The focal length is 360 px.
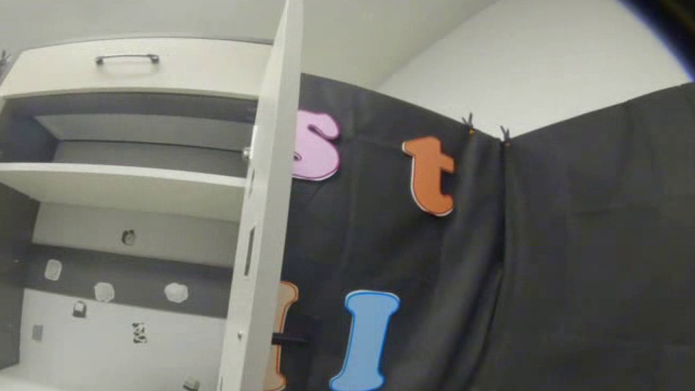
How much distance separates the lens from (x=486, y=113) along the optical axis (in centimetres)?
132.0

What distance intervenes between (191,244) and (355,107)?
0.634 m

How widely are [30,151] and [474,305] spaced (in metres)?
1.173

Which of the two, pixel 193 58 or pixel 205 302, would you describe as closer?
pixel 193 58

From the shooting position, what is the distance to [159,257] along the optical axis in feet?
2.107

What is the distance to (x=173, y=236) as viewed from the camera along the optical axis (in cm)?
66.8

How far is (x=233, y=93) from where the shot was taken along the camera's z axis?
512 mm

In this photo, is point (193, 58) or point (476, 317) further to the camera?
point (476, 317)

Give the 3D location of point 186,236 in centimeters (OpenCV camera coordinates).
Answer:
(-34.5, 9.1, 67.8)

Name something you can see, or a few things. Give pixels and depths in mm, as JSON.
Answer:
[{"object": "handle", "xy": [153, 58], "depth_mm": 485}]

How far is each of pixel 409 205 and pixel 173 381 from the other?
2.498 ft

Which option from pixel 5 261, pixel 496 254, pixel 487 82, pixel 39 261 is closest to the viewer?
pixel 5 261

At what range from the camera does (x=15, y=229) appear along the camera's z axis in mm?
464

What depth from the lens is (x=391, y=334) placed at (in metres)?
0.797

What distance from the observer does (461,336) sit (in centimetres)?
84.3

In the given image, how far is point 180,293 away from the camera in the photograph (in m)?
0.635

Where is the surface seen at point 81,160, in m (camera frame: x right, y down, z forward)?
(-0.590, -0.134, 0.625)

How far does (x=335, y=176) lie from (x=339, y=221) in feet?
0.435
